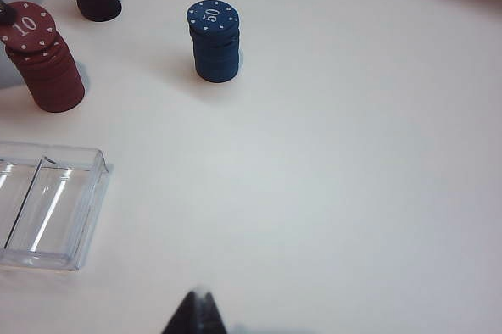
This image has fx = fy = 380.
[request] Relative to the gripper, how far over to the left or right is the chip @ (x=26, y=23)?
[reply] Left by 0.144 meters.
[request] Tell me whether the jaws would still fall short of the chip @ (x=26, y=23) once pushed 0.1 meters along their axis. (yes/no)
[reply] Yes.
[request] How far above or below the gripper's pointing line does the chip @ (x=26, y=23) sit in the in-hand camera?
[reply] Up by 0.010 meters.
